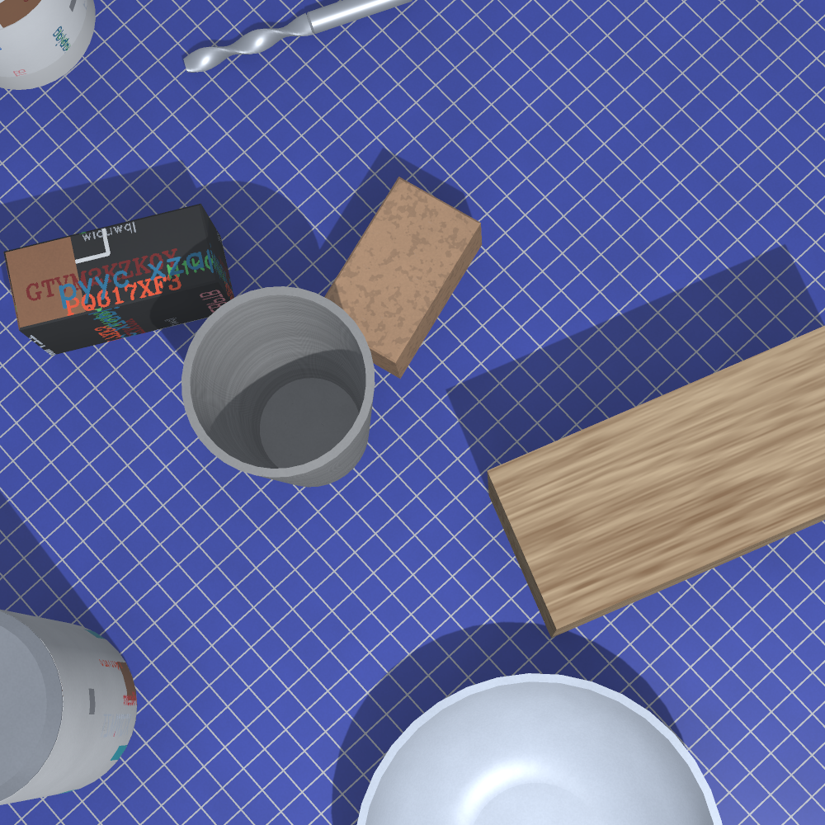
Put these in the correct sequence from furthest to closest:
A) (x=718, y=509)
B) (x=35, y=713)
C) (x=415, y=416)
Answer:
1. (x=415, y=416)
2. (x=718, y=509)
3. (x=35, y=713)

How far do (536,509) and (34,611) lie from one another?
0.699 ft

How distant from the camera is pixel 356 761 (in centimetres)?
65.9

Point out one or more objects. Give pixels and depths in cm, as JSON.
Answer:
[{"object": "box", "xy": [119, 280], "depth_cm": 64.7}]

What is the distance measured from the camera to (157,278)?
64.7 centimetres

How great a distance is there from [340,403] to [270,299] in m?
0.098

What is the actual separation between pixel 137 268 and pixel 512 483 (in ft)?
0.550

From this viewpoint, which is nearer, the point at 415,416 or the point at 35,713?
the point at 35,713

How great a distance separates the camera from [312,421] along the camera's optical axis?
2.227 feet

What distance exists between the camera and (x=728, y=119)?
27.37 inches

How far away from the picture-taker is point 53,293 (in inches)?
25.50

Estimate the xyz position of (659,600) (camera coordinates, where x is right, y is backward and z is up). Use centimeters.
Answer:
(9.6, -66.3, -7.3)

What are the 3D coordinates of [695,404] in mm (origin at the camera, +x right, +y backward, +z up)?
(100, -603, 3)

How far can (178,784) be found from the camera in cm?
66.1

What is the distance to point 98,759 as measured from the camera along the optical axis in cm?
62.4

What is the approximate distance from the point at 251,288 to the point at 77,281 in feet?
0.253

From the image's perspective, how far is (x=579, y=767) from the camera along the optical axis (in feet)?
2.131

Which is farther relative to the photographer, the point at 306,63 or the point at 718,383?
the point at 306,63
